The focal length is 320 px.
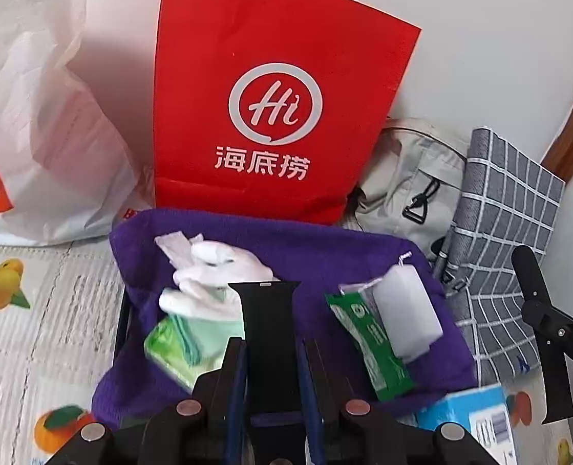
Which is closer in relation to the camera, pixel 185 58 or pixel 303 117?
pixel 185 58

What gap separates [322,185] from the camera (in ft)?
1.14

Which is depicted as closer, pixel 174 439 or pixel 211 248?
pixel 174 439

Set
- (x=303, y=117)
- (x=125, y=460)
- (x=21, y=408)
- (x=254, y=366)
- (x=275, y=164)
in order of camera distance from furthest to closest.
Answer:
(x=275, y=164) > (x=303, y=117) > (x=21, y=408) > (x=254, y=366) > (x=125, y=460)

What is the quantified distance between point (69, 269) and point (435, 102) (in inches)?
20.85

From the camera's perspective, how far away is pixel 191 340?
0.21m

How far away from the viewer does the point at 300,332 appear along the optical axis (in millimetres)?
292

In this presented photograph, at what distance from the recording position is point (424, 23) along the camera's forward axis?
32.7 centimetres

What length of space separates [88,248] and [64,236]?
1.32 inches

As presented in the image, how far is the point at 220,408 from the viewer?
70mm

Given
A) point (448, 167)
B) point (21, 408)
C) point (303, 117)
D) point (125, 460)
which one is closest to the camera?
point (125, 460)

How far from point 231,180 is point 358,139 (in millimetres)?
141

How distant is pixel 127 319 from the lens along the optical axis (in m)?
0.23

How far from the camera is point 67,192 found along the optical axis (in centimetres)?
23.4

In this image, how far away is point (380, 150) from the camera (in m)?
0.39

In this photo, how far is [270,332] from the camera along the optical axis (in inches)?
4.70

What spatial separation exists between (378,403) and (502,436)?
14.1 centimetres

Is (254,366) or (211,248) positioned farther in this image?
(211,248)

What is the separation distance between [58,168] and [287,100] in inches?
8.20

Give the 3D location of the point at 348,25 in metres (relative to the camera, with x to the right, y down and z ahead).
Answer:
(0.055, -0.181, 0.227)

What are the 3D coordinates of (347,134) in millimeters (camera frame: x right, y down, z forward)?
(62, -100, 306)

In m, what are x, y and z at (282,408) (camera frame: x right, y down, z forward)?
(-0.001, 0.064, 0.102)

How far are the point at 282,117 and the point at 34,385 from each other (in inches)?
13.04
